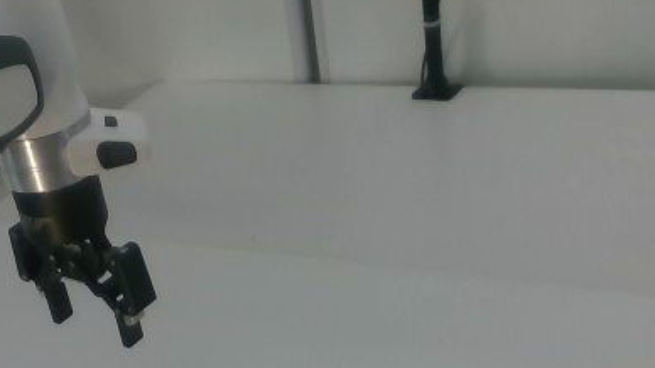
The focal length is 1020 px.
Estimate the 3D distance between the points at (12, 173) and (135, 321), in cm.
17.5
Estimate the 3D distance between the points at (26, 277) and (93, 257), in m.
0.112
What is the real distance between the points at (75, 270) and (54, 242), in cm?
3.9
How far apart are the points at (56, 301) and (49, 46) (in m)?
0.273
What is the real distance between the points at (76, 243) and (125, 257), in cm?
4.9
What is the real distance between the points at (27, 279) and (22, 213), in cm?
11.4
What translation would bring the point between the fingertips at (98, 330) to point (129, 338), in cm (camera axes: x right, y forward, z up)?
3.2, -3.8, -0.7
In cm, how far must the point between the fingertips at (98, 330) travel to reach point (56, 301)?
5.0
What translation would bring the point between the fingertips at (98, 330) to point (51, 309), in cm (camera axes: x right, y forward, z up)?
-4.6, 1.0, 1.9
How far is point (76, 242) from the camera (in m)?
0.883
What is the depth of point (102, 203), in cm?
87.9
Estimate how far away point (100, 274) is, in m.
0.904
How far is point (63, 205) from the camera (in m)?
0.848
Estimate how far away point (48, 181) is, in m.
0.827
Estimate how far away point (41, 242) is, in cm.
86.9
